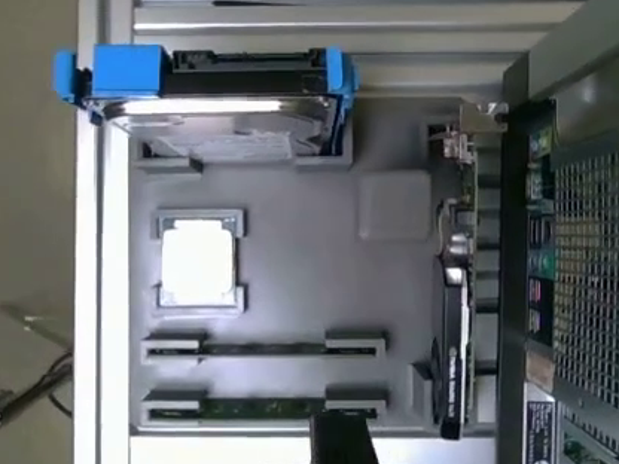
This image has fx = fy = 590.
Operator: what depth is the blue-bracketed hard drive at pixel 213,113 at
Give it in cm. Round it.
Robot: 23 cm
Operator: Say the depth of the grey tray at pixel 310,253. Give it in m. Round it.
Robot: 0.37 m
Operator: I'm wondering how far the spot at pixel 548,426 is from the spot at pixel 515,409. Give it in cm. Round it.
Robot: 2 cm
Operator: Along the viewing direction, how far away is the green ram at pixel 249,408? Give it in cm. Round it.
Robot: 36 cm
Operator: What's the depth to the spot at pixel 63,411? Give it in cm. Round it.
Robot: 113 cm
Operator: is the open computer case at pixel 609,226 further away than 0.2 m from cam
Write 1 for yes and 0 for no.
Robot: 1
